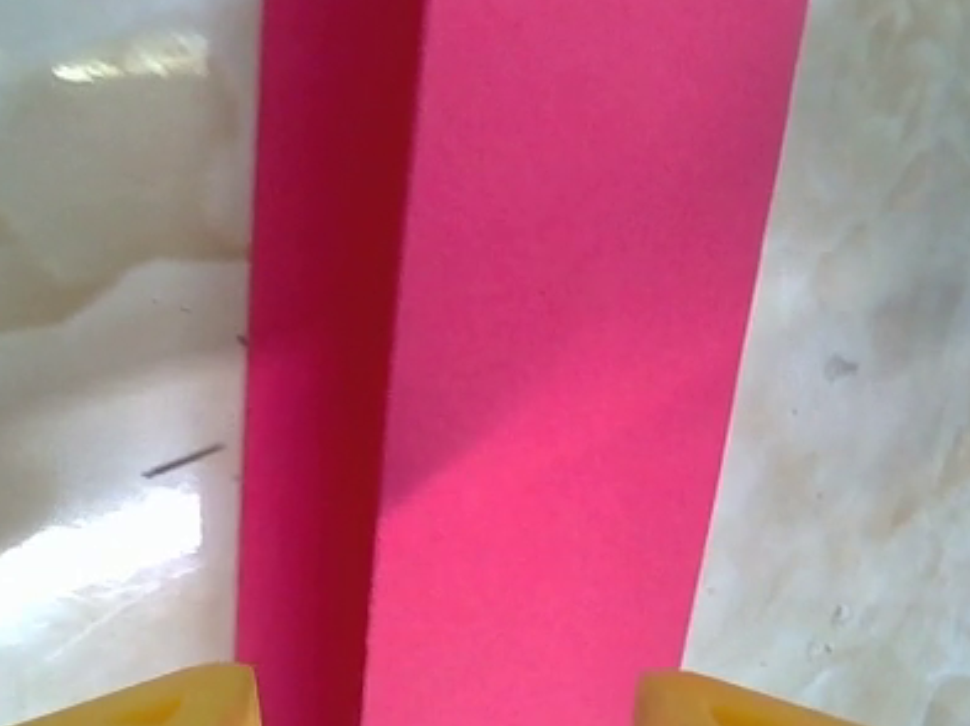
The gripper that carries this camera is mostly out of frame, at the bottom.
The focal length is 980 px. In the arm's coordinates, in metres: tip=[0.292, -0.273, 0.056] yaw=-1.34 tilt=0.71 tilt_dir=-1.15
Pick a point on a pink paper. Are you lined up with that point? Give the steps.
Pink paper: at (475, 512)
Where the gripper would land if lowered straight down: (249, 554)
Offset right in the image ≈ 0.029 m
Offset up in the image ≈ 0.000 m
Image right, in the arm's axes = (cos(yaw), sin(yaw)) = (cos(-1.34), sin(-1.34)) = (0.229, -0.973)
Image up, in the arm's axes = (-sin(yaw), cos(yaw)) = (0.973, 0.229)
Move = offset right × image right + offset up × image up = 0.029 × (0.229, -0.973) + 0.000 × (0.973, 0.229) = (0.007, -0.028) m
Goal = tip + move = (0.292, -0.273) + (0.007, -0.028) = (0.299, -0.301) m
Length of the move = √(0.007² + (-0.028)²) = 0.029 m
Lined up (within 0.02 m)? 0.029 ≥ 0.02, so no
